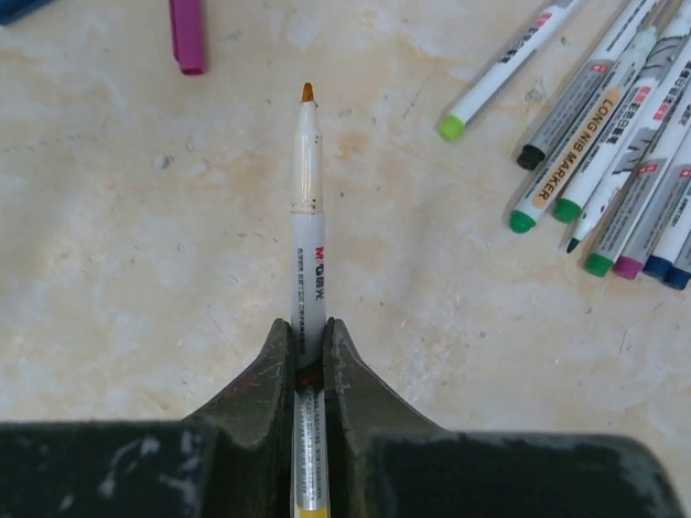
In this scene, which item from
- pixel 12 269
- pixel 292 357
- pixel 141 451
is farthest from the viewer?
pixel 12 269

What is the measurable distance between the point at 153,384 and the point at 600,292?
0.209 meters

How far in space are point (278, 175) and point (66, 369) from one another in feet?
0.430

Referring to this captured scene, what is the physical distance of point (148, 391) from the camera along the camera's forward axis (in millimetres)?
213

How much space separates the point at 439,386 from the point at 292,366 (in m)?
0.134

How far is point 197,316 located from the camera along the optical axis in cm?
21.3

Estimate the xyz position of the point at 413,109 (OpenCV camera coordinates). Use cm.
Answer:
(3.1, -6.7, 21.7)

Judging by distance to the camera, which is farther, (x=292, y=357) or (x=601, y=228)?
(x=601, y=228)

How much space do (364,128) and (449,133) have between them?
0.123ft

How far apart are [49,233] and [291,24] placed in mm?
144

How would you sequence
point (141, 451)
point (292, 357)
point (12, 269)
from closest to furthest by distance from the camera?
point (141, 451) → point (292, 357) → point (12, 269)

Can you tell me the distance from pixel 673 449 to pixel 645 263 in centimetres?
9.0

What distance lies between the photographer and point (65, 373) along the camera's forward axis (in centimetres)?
21.1

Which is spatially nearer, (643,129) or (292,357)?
(292,357)

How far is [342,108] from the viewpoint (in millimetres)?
215

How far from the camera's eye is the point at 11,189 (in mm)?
208

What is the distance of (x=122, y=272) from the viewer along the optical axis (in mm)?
211

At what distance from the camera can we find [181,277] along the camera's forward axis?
21.3 centimetres

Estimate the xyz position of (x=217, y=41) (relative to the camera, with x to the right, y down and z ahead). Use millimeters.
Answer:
(-58, -98, 212)

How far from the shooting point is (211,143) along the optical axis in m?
0.212

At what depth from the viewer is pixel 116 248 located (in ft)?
0.692

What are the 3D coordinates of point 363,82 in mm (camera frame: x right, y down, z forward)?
(8, -80, 215)
